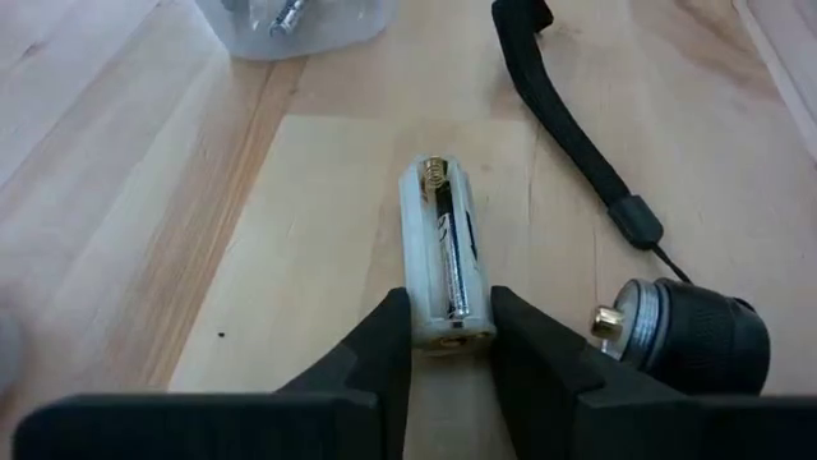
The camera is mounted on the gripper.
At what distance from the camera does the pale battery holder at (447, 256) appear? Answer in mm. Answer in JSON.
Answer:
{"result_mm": 104}
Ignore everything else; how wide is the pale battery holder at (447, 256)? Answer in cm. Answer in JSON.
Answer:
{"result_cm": 1.9}
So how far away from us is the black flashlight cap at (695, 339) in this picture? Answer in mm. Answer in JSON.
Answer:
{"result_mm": 85}
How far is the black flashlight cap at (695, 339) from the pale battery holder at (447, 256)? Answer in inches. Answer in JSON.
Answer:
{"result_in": 2.2}
